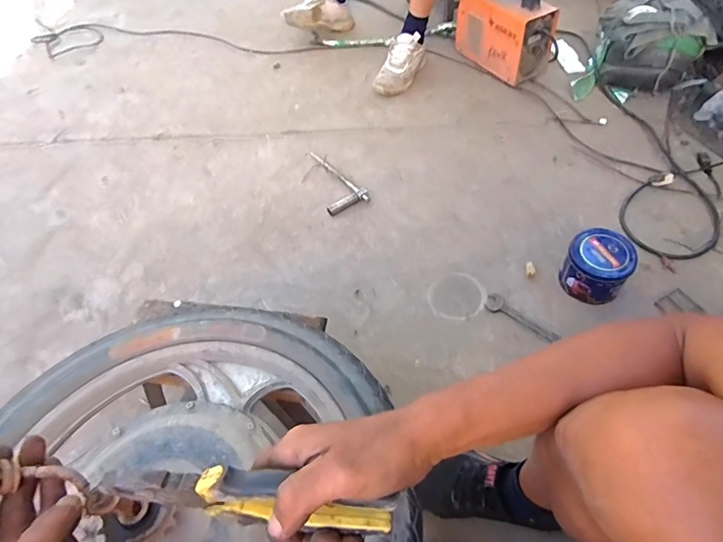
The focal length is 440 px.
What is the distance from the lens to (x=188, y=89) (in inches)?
52.39

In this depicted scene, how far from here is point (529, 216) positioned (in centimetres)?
98.1

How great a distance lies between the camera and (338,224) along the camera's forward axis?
3.297 ft

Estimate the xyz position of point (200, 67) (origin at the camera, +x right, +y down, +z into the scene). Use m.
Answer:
(-0.467, -0.599, 1.383)

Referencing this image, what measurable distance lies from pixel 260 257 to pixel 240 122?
473mm

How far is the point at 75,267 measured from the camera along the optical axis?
3.226 ft

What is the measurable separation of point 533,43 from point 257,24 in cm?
91.8

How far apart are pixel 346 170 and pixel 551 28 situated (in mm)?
663

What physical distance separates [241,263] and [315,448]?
734mm

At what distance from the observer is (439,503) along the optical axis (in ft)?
1.927

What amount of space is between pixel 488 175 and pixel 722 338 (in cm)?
84.8

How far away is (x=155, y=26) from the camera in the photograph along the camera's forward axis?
1.571 meters

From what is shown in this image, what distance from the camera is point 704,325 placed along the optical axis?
1.000ft

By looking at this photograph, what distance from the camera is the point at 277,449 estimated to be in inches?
11.44

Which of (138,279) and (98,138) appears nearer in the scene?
(138,279)

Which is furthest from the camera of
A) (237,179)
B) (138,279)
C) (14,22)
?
(14,22)

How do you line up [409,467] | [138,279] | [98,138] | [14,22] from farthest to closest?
[14,22] > [98,138] > [138,279] > [409,467]

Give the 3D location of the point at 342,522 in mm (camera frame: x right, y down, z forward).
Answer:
(-12, 173, 292)

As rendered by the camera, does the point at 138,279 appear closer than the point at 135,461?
No

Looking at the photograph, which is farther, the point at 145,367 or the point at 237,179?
the point at 237,179

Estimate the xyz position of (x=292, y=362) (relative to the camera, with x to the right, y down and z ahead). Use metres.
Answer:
(-0.072, 0.100, 0.474)

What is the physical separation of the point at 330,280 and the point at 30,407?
1.782 ft

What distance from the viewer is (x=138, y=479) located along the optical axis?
28.1 centimetres
